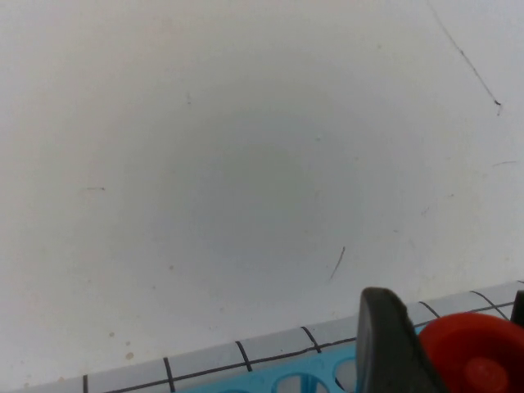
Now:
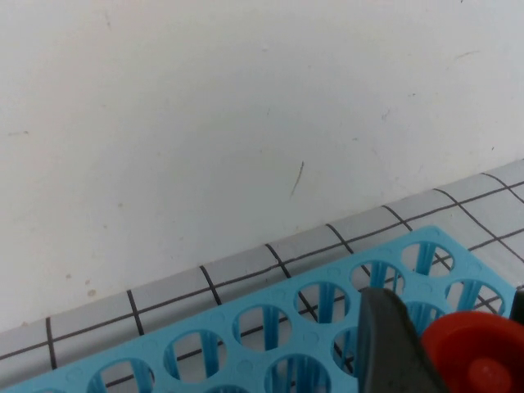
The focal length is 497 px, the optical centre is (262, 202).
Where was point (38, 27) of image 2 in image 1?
[133, 101]
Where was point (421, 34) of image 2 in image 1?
[461, 139]
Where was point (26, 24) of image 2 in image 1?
[124, 97]
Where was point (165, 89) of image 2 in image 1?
[229, 165]
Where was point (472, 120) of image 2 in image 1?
[508, 225]
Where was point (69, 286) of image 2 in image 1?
[111, 344]
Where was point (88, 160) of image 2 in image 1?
[153, 221]
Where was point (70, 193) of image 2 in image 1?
[131, 251]
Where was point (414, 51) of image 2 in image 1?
[454, 154]
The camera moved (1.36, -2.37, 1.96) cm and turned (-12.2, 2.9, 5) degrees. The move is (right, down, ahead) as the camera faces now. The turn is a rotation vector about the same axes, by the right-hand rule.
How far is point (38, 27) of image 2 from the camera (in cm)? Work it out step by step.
Same point in image 1: (133, 101)
Lens distortion: small
With the camera's turn undone = (133, 101) rotated by (12.2, -2.9, -5) degrees = (82, -4)
Disparity in x = 82 − 38 = 44 px
Pixels from centre = 82 − 262 = -180 px
Depth = (focal length × move right − pixels from centre × move ahead) / disparity = (497 × 1.36 − (-180) × 1.96) / 44 = (675.92 − (-352.8)) / 44 = 1028.72 / 44 = 23.4 cm
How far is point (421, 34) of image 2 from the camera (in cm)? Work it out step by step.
Same point in image 1: (461, 139)
Lens distortion: small
With the camera's turn undone = (461, 139) rotated by (12.2, -2.9, -5) degrees = (431, 12)
Disparity in y = 12 − 34 = -22 px
Pixels from centre = 12 − 202 = -190 px
Depth = (focal length × move down − pixels from centre × move ahead) / disparity = (497 × (-2.37) − (-190) × 1.96) / (-22) = (-1177.89 − (-372.4)) / (-22) = -805.49 / (-22) = 36.6 cm
